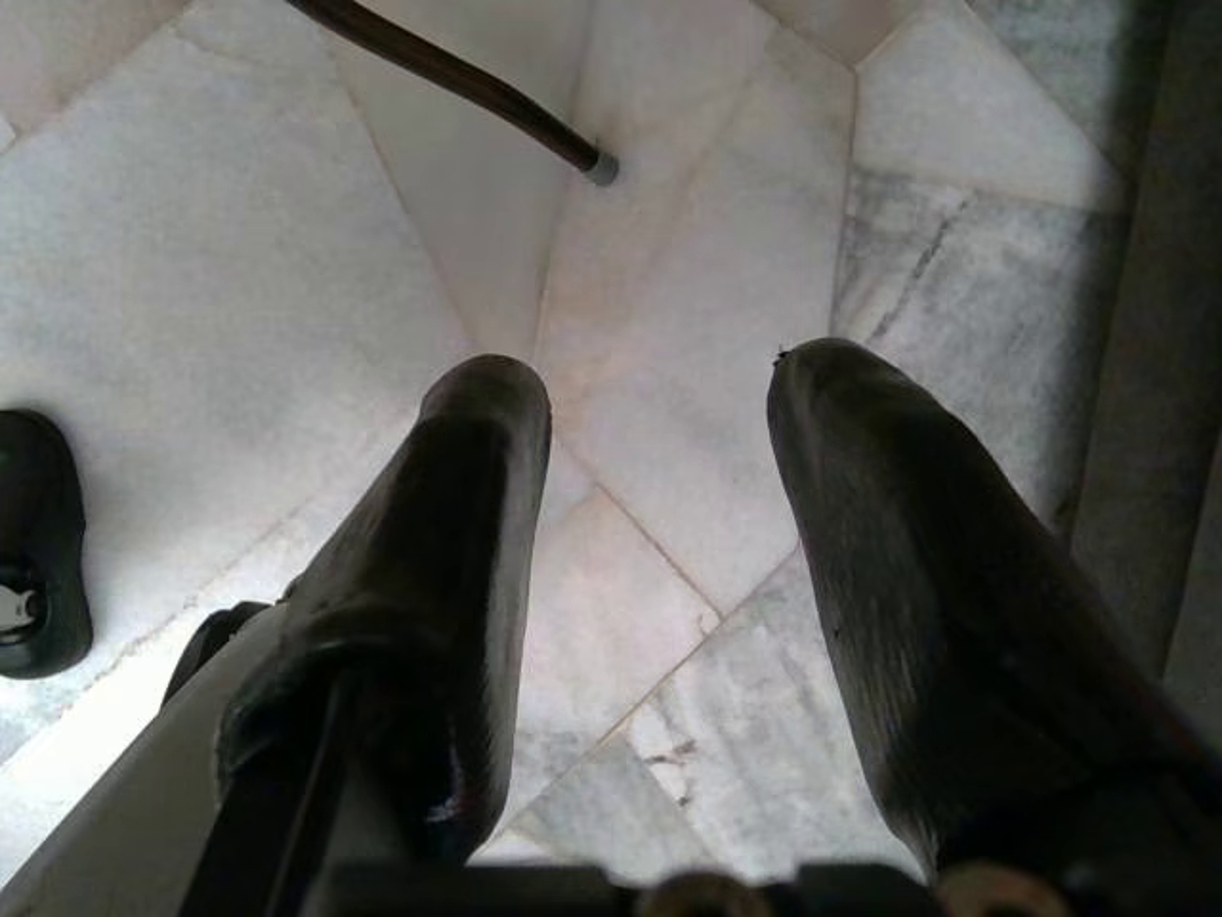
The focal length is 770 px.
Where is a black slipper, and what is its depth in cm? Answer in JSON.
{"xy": [44, 610], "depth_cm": 56.8}
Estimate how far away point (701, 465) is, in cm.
65.6
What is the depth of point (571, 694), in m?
0.666
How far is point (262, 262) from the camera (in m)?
0.595
